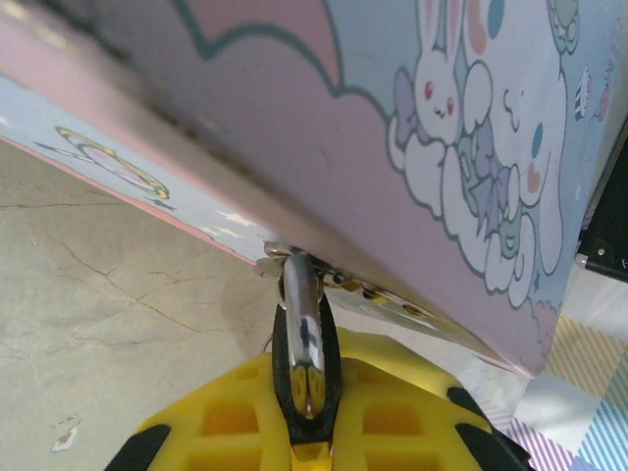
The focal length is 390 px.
1. Who's farther from the camera here, the spot at [116, 346] or the spot at [342, 421]? Tell me briefly.
The spot at [116, 346] sits farther back.
2. Distance of the spot at [145, 406] from the lens (mm)? Tell me briefly.
The depth is 146 millimetres.
3. Compute the depth of the spot at [385, 353] in camera coordinates. Use mm. Tell me briefly.
116 millimetres or so.
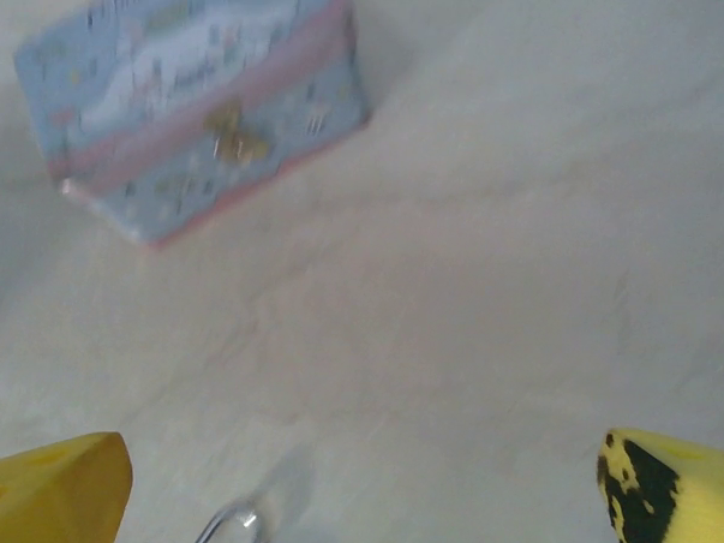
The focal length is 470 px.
4. Who's farther from the camera here, the spot at [606, 521] or the spot at [48, 460]? Tell me briefly.
The spot at [606, 521] sits farther back.
5. Distance of the spot at [654, 69] from the lens (mm)? Tell me briefly.
The depth is 284 millimetres.
6. Compute the depth of the spot at [131, 94] in camera coordinates. Use mm. Tell me briefly.
241 millimetres or so.
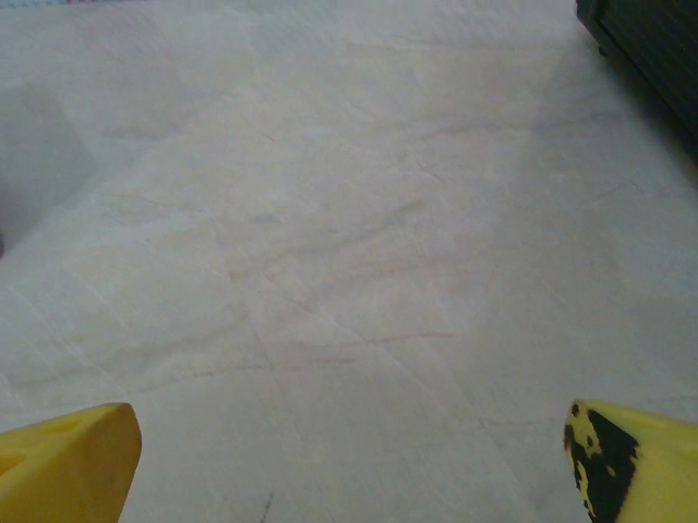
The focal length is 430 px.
7. Who's farther from the camera here, the spot at [675, 435] or the spot at [376, 165]? Tell me briefly.
The spot at [376, 165] sits farther back.
8. Distance of the spot at [321, 489] from the lens (mm)? Tell me briefly.
The depth is 135 millimetres.
9. Compute the depth of the spot at [260, 202] in camera coordinates. Use mm. Tell me briefly.
212 millimetres or so.
